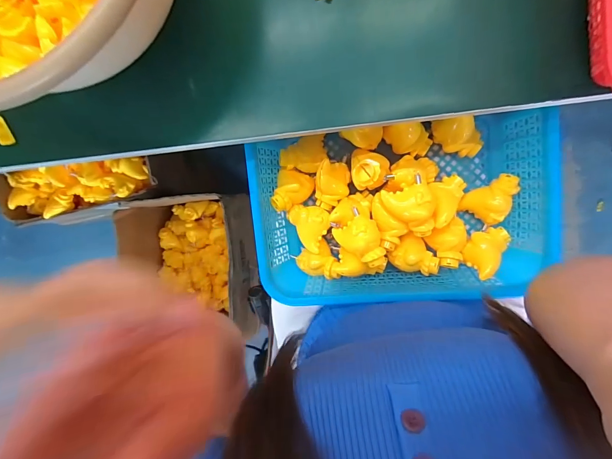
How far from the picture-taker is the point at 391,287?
0.42 meters

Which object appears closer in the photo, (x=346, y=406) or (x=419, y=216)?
(x=346, y=406)

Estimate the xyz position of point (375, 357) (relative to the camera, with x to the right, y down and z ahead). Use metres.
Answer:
(0.054, 0.098, 0.244)

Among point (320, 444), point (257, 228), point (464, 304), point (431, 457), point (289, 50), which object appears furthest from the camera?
point (289, 50)

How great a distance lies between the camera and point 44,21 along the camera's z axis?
0.29 m

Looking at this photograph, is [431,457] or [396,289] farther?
[396,289]

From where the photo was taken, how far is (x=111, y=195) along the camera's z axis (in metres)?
0.74

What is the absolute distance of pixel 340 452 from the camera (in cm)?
18.8

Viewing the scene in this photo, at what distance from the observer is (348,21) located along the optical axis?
0.41 m

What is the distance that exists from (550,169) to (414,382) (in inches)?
11.89

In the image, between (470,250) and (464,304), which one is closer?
(464,304)

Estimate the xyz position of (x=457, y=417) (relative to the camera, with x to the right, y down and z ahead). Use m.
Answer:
(0.089, 0.110, 0.185)

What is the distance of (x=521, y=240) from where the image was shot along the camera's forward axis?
15.90 inches

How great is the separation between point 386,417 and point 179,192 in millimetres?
778

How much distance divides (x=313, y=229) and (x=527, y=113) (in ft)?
0.96

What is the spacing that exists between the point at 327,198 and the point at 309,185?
3.0cm

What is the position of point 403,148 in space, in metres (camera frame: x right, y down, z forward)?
(0.129, -0.107, 0.413)

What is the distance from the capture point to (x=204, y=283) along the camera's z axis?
0.98 metres

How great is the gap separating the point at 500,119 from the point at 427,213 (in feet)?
0.54

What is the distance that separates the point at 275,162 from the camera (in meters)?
0.45

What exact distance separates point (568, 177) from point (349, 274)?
934mm

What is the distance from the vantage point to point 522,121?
37.9cm

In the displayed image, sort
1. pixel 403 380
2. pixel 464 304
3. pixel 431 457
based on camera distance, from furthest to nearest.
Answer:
pixel 464 304 → pixel 403 380 → pixel 431 457
